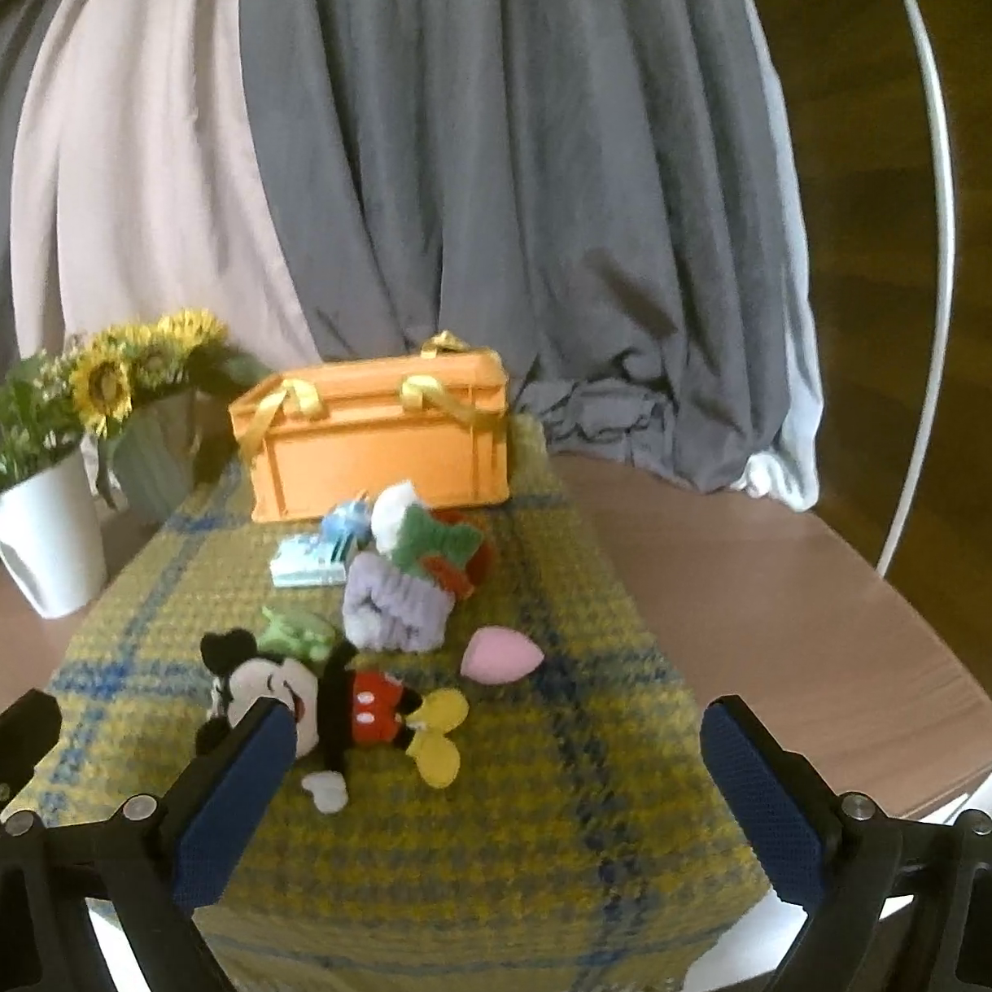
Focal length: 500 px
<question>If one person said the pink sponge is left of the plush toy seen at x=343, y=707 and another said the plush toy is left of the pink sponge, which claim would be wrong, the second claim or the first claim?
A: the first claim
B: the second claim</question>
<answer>A</answer>
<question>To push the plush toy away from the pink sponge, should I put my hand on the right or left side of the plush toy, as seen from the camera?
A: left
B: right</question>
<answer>B</answer>
